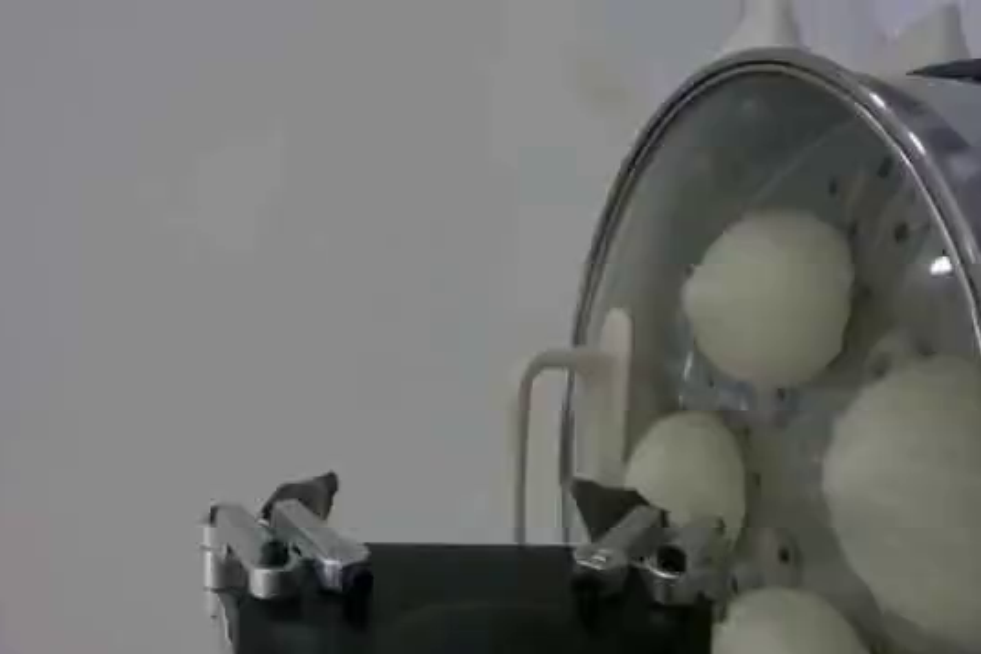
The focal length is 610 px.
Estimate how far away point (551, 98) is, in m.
0.570
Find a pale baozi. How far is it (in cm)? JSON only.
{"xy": [769, 284], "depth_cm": 23.8}
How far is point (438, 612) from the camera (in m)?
0.113
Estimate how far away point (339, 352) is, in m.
0.559
